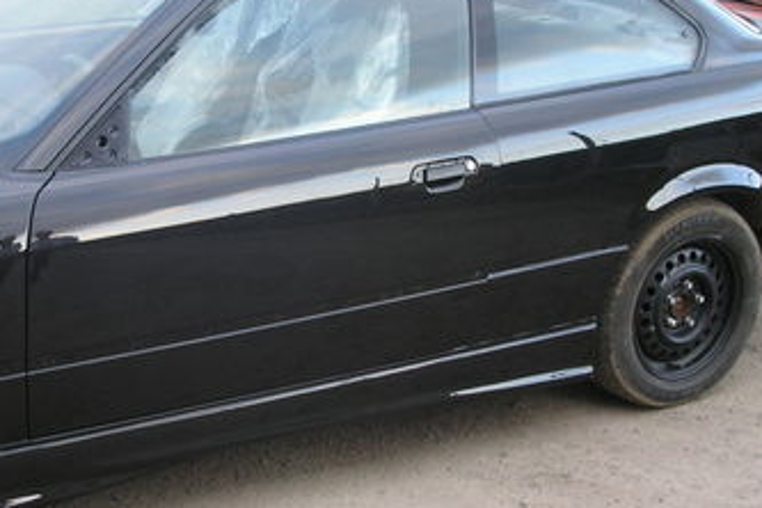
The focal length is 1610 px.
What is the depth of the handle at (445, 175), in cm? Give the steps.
Opposite edges: (410, 181), (480, 169)
True size ≈ 16.8 cm
Size in pixels = √((480 - 410)² + (181 - 169)²) = 71 px
Distance = focal length · true size / size in pixels = 1610 · 16.8 / 71 = 381.0 cm
